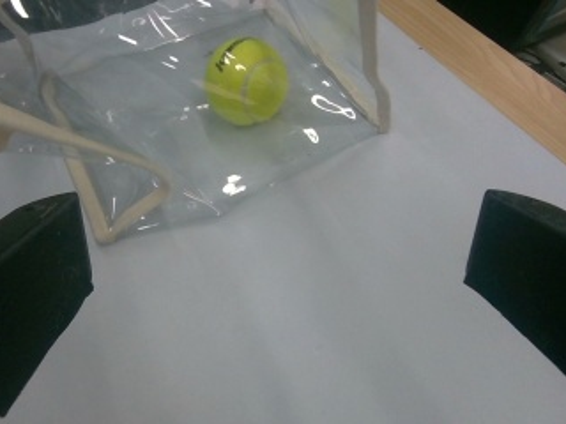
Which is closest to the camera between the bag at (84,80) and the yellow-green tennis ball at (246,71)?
The yellow-green tennis ball.
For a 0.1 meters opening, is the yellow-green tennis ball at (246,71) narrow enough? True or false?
True
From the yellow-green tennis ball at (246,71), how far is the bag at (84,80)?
They're about 180 millimeters apart.
